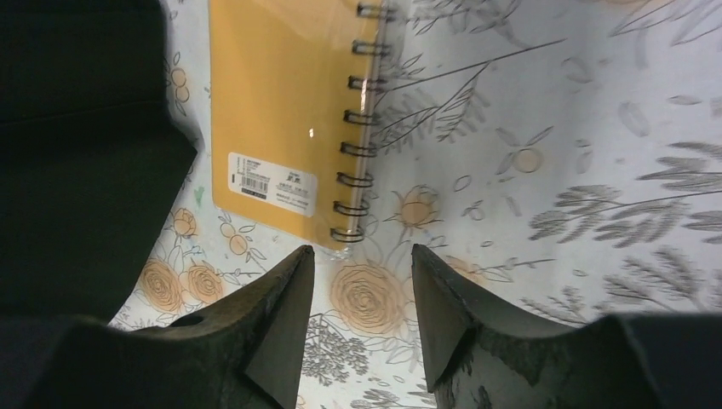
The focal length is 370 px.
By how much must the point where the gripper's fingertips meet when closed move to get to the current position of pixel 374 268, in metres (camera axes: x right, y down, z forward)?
(0.005, 0.010, 0.026)

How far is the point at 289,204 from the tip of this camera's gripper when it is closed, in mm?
45

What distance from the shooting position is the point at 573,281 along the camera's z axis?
14.4 cm

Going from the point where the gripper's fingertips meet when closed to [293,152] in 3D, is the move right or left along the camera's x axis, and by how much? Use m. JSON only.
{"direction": "left", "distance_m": 0.031}

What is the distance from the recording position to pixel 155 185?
179 mm

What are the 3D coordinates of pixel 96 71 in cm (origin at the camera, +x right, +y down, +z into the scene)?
(-10.8, -5.6, 14.7)

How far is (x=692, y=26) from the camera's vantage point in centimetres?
11.0

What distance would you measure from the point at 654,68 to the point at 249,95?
15.2cm

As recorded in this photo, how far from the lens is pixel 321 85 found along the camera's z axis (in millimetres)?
150

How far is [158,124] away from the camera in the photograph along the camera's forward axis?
0.177 metres

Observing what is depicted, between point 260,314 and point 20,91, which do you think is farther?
point 20,91

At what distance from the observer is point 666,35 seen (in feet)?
0.369

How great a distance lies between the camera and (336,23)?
14.1cm

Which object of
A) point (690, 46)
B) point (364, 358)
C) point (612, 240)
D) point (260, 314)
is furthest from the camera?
point (364, 358)

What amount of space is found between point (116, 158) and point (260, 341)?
12.2 cm

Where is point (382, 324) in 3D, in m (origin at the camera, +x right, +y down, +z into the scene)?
(0.009, 0.057, 0.183)

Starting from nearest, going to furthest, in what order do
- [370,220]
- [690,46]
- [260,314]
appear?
1. [260,314]
2. [690,46]
3. [370,220]

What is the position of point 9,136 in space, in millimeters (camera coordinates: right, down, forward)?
(-121, -24, 124)

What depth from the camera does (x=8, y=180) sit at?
12.1cm

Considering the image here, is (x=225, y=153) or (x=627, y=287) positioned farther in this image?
(x=225, y=153)

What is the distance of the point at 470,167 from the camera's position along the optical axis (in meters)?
0.146

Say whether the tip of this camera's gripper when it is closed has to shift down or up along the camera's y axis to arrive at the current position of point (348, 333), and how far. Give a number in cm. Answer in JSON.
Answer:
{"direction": "down", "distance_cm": 4.7}

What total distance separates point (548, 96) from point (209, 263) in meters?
0.193

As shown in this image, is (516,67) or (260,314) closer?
(260,314)

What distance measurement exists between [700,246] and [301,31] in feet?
0.541

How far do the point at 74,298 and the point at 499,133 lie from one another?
0.208 metres

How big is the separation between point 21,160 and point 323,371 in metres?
0.166
